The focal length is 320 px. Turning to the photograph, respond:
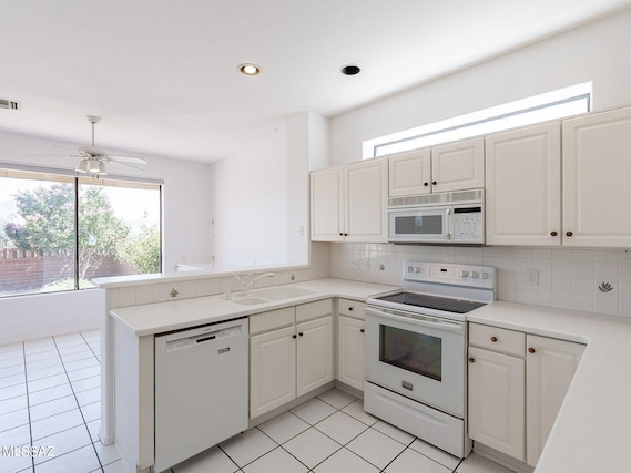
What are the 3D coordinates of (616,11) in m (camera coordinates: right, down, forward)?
(1.85, -1.38, 1.97)

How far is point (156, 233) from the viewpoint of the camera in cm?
558

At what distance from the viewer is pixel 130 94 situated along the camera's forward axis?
3.04m

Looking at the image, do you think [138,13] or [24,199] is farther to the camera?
[24,199]

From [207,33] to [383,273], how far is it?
247 centimetres

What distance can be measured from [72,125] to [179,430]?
3.88 metres

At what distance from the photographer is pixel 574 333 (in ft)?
5.46

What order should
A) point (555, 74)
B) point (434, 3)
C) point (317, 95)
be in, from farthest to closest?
point (317, 95) > point (555, 74) > point (434, 3)

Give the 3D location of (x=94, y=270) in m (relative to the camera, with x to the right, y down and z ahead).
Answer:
(-3.44, 0.54, 4.92)

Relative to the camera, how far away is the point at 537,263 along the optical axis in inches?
89.4

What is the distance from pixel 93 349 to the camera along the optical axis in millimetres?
3891

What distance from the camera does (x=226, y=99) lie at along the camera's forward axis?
319 centimetres

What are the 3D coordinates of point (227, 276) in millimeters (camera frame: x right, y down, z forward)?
(-760, 346, 2745)

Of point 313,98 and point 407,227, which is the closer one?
point 407,227

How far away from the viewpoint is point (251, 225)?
5135mm

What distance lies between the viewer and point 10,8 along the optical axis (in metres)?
1.86

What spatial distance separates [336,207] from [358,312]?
3.60 feet

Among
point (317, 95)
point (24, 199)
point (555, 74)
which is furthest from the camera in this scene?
point (24, 199)

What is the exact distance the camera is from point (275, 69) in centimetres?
260

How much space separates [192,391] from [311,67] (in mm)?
2507

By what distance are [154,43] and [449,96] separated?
7.71 feet

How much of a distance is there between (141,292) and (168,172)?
3.86 meters

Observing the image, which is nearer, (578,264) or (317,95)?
(578,264)
